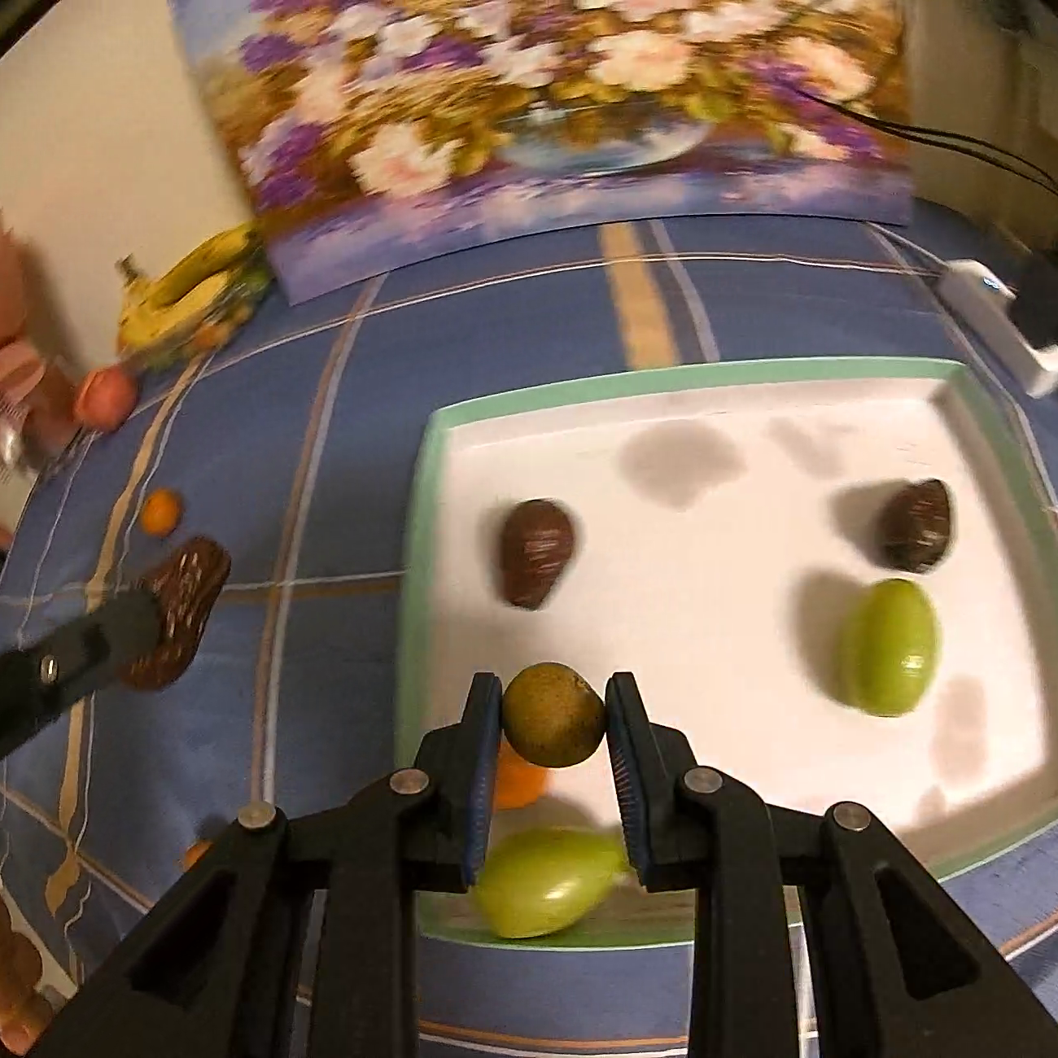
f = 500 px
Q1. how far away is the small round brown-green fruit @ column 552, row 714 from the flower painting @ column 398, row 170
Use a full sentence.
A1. The direct distance between the flower painting @ column 398, row 170 and the small round brown-green fruit @ column 552, row 714 works out to 0.413m.

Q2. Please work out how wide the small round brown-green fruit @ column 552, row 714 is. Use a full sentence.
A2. The real width of the small round brown-green fruit @ column 552, row 714 is roughly 0.026m.

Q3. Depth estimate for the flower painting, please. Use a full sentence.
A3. As far as I can tell, the flower painting is 0.298m from the camera.

